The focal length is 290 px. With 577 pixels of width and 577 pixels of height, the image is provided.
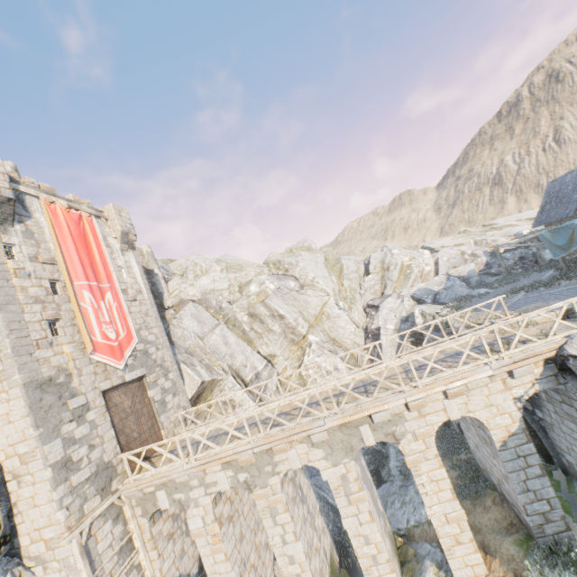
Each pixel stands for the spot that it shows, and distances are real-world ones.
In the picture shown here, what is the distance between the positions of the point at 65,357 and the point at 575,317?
70.8 ft

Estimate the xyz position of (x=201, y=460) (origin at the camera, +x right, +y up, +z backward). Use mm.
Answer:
(-3428, -6767, -11367)

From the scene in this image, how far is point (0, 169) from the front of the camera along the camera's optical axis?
12.0m

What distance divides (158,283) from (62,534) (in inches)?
724

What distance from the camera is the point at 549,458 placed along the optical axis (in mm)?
12984

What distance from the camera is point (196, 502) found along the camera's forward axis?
11.7m

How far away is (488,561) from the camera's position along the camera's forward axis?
1028cm

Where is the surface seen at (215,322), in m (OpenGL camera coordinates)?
(-6.45, -2.97, -25.34)

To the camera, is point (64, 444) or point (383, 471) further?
point (383, 471)

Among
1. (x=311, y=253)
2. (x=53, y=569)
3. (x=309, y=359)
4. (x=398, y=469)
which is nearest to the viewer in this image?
(x=53, y=569)

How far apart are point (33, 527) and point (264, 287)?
22625 mm

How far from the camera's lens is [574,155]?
61500 mm

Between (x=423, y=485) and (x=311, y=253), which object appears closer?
(x=423, y=485)

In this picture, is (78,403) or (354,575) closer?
(78,403)

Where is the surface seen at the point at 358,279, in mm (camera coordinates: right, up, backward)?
(8242, 1117, -34031)

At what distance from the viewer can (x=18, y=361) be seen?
407 inches

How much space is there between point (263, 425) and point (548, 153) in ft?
298

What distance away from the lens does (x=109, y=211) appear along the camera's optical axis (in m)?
18.2

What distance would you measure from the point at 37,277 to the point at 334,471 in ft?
47.3

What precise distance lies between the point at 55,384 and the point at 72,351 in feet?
5.28

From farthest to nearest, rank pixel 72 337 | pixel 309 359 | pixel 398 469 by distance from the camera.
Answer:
pixel 309 359, pixel 398 469, pixel 72 337

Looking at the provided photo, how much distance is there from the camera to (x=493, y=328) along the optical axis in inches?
386

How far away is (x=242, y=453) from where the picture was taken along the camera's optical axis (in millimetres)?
11094
